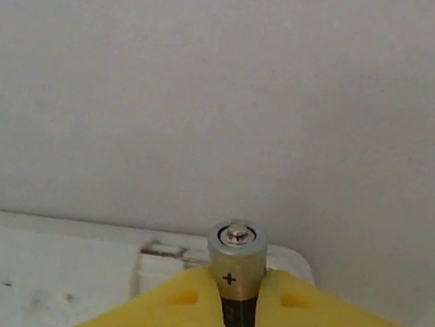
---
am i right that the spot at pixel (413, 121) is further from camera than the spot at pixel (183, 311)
Yes.
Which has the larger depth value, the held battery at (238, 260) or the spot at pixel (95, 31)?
The spot at pixel (95, 31).
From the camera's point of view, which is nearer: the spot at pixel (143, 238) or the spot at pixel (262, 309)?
The spot at pixel (262, 309).
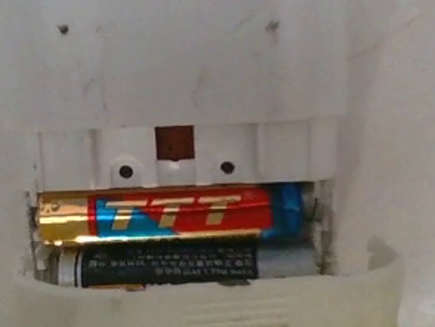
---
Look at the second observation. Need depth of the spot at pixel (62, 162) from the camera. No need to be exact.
Approximately 9 cm.
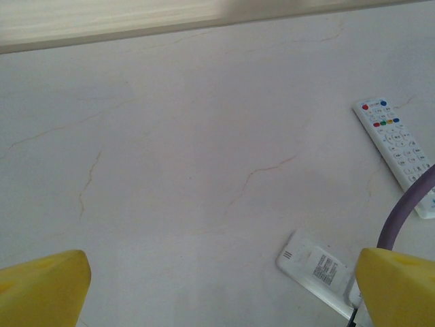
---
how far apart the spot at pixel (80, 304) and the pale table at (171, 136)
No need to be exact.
Approximately 30 cm.
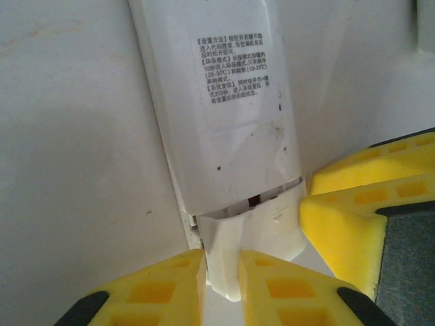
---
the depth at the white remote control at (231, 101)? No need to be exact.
Approximately 9 cm.
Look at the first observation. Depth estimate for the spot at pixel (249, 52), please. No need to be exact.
Approximately 12 cm.
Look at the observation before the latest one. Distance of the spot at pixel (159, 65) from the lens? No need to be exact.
Approximately 44 cm.
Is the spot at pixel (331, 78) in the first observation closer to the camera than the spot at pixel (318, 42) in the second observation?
No.
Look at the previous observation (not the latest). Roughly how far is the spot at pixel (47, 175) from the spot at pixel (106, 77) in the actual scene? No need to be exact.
Approximately 18 cm.
